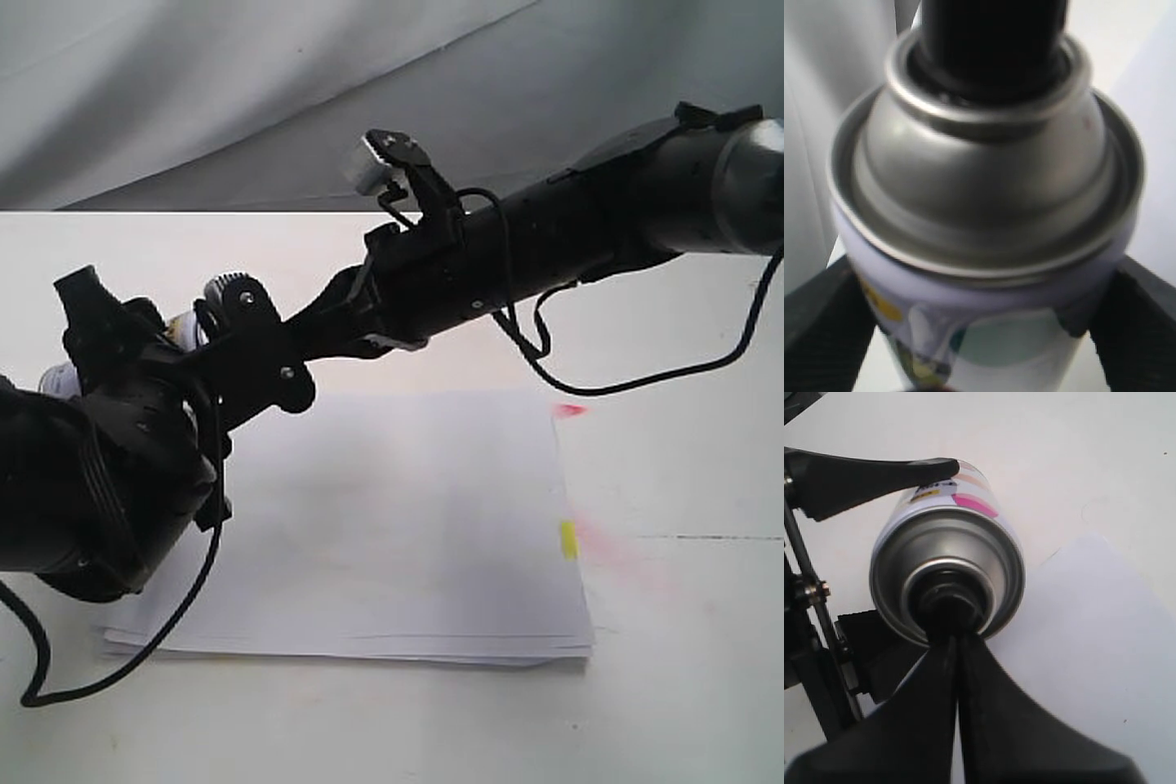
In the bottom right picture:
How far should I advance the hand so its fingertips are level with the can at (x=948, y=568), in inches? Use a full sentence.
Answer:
In the pointing direction, the distance still to close between the jaws and the can at (x=948, y=568) is 1.1 in.
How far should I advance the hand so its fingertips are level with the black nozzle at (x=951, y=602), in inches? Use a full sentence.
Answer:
In the pointing direction, the distance still to close between the jaws and the black nozzle at (x=951, y=602) is 0.7 in.
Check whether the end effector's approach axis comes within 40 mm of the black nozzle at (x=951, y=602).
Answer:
yes
